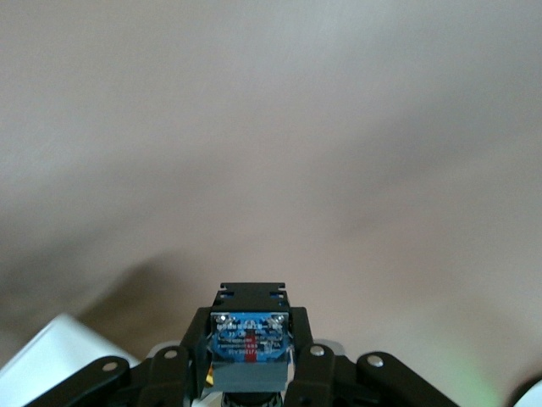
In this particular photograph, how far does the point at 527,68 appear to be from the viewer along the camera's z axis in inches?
13.56

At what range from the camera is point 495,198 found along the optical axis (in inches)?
15.21

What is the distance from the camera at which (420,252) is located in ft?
1.286

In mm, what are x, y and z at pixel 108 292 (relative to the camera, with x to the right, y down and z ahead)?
(-174, 93, 345)

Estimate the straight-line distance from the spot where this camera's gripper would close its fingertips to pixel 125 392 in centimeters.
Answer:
7.0

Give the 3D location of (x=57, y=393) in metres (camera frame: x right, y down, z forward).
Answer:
(-0.063, 0.055, 0.095)

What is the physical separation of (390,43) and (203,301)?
0.330 metres

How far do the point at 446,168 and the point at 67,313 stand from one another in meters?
0.441

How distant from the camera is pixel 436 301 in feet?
1.373

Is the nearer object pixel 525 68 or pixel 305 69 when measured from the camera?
pixel 305 69

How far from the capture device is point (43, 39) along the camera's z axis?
27.1 centimetres

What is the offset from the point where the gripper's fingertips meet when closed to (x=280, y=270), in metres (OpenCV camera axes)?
(0.019, 0.014, 0.205)

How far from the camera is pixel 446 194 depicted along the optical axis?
374mm

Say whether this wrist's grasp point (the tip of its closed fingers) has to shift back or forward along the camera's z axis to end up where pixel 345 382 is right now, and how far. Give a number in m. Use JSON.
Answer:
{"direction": "back", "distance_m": 0.059}

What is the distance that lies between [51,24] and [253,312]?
0.294 metres

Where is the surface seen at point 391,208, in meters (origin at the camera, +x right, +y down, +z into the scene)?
(0.133, 0.004, 0.368)

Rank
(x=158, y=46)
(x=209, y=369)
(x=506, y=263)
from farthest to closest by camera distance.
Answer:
1. (x=506, y=263)
2. (x=158, y=46)
3. (x=209, y=369)

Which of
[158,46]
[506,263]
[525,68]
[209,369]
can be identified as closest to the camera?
[209,369]

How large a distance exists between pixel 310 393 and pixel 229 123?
0.874 ft

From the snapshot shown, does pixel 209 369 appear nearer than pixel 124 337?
Yes

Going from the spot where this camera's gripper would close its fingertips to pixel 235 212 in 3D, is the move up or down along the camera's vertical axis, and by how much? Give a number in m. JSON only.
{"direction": "up", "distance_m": 0.052}

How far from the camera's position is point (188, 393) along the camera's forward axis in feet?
0.366

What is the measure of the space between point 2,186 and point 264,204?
0.245 meters

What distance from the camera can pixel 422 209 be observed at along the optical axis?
37.5 cm

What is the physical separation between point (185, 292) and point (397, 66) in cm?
32.2

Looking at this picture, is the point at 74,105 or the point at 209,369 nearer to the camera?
the point at 209,369

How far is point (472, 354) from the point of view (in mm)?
458
